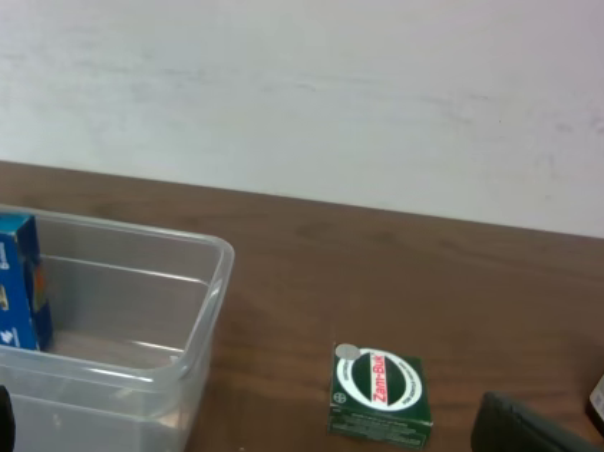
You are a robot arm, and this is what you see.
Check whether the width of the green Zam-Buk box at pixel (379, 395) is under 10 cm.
Yes
